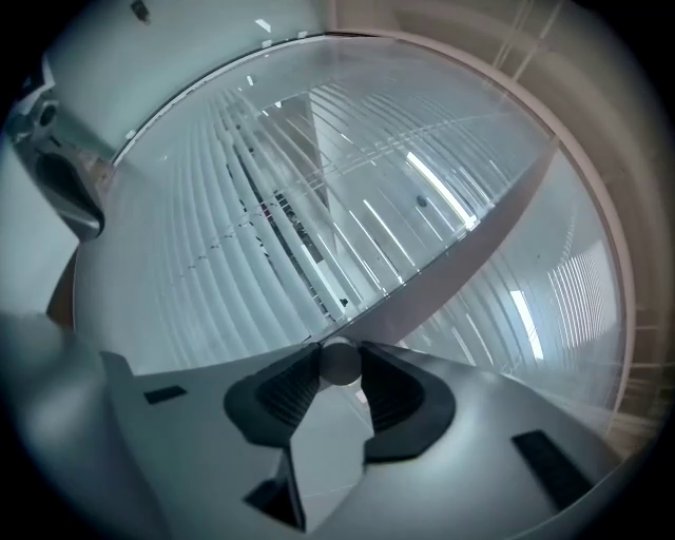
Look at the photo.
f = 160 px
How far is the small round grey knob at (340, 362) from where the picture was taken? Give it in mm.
I'd estimate 103mm.
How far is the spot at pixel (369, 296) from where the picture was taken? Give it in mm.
I'd estimate 150mm.
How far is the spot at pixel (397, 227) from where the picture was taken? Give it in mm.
I'd estimate 164mm.
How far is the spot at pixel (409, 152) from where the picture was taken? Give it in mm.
I'd estimate 185mm.
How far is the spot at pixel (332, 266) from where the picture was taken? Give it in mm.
I'd estimate 159mm.
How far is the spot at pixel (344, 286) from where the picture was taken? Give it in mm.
I'd estimate 154mm.
